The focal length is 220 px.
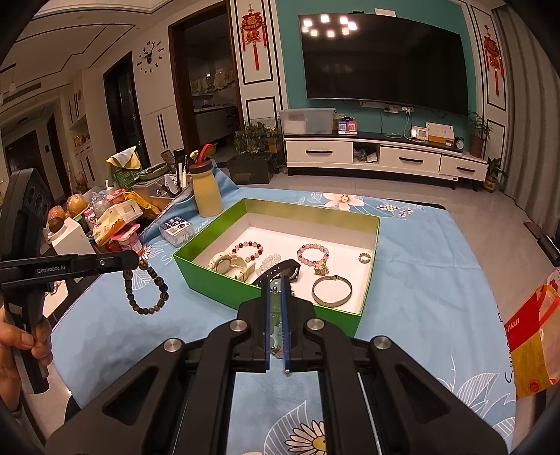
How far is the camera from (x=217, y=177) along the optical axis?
0.61 metres

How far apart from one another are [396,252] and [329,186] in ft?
4.90

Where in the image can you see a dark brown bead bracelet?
(145, 292)

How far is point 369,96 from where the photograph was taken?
5.236ft

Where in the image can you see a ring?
[364, 258]

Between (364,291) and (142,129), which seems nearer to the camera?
(364,291)

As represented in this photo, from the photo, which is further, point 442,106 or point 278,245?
point 442,106

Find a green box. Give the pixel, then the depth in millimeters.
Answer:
[224,285], 270 millimeters

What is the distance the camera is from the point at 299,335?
0.250ft

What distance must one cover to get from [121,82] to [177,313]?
433.5 cm

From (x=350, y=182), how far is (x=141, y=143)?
3.05m

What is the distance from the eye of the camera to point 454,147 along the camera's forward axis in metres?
1.41

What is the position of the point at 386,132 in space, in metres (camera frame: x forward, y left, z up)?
(1.770, -1.084, 0.941)

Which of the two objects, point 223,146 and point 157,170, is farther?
point 223,146

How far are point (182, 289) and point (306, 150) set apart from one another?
173.4 centimetres

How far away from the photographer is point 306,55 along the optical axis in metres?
1.54

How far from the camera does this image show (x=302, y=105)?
1.89m

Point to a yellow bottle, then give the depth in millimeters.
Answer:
(207, 191), 529 millimeters

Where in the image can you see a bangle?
(331, 291)

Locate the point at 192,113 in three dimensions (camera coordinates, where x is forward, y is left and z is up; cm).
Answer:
(245.8, 113.9, 154.3)

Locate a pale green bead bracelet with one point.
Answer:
(277, 333)

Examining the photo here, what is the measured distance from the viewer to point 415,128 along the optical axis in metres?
1.59

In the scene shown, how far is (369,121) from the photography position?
1.77 m
